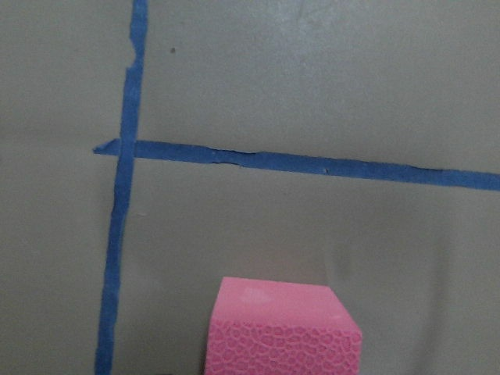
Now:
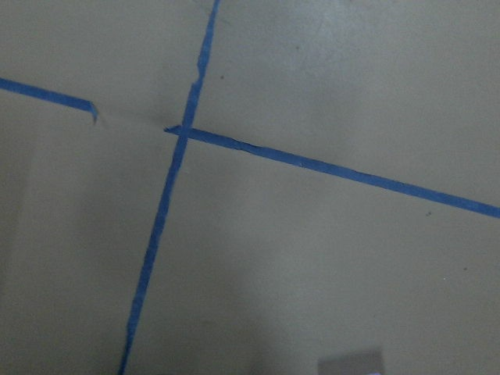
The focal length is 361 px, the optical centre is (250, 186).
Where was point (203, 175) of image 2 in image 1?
[168, 214]
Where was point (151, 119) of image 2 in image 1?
[70, 137]
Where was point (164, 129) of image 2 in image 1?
[93, 149]
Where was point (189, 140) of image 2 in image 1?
[136, 160]
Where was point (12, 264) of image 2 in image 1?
out of view
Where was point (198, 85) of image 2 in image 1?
[137, 69]
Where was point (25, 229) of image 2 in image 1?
out of view
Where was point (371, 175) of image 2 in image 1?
[442, 170]
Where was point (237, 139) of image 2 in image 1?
[215, 146]
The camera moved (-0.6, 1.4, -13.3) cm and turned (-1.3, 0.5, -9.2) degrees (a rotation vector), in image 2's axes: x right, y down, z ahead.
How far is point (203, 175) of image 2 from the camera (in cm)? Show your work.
Match in image 1: (168, 214)
Lens distortion: small
Without the rotation = (168, 214) rotated by (1.3, -0.5, 9.2) degrees = (162, 192)
Parallax in x = 162 - 203 = -41 px
Pixels from centre = 162 - 250 = -88 px
Depth = (focal length * move right - pixels from centre * move ahead) / parallax = (361 * (-0.6) - (-88) * (-13.3)) / (-41) = (-216.6 - 1170.4) / (-41) = -1387 / (-41) = 33.8 cm
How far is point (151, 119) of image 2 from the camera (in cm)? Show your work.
Match in image 1: (70, 137)
Lens distortion: small
Without the rotation = (70, 137) rotated by (1.3, -0.5, 9.2) degrees = (76, 100)
Parallax in x = 76 - 151 = -75 px
Pixels from centre = 76 - 250 = -174 px
Depth = (focal length * move right - pixels from centre * move ahead) / parallax = (361 * (-0.6) - (-174) * (-13.3)) / (-75) = (-216.6 - 2314.2) / (-75) = -2530.8 / (-75) = 33.7 cm
